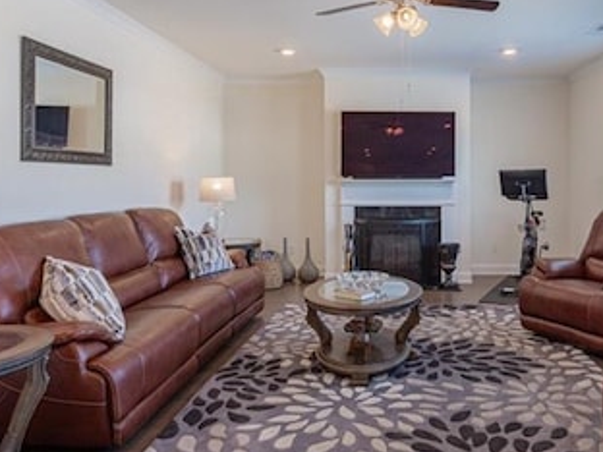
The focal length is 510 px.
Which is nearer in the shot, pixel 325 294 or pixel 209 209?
pixel 325 294

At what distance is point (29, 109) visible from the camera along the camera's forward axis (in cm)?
365

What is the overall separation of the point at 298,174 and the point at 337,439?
4.53 meters

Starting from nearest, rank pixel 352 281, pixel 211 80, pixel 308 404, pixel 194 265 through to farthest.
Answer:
pixel 308 404 → pixel 352 281 → pixel 194 265 → pixel 211 80

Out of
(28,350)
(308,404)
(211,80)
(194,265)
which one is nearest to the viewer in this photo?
(28,350)

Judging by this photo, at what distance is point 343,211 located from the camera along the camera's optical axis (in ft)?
20.9

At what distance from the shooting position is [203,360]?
373 centimetres

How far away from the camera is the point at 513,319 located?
441 cm

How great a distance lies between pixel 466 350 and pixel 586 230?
3178 millimetres

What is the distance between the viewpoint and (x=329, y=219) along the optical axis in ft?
21.2

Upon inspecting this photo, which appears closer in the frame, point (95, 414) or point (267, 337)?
point (95, 414)

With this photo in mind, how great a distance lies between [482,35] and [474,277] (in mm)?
3174

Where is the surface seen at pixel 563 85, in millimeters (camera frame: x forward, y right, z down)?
(6253, 3520, -1883)

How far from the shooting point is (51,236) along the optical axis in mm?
3495

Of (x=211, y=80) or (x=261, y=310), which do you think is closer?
(x=261, y=310)

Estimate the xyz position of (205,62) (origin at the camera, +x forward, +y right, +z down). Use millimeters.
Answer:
(6170, -1045, -1913)

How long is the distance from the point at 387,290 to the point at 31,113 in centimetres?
259

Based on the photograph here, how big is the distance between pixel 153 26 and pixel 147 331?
9.61 ft

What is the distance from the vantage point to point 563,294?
12.0 feet

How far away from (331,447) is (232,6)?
322cm

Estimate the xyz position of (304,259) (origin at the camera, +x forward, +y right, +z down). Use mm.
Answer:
(6766, 101, 411)

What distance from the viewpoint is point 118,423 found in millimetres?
2708

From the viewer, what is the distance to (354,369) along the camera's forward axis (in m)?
3.33
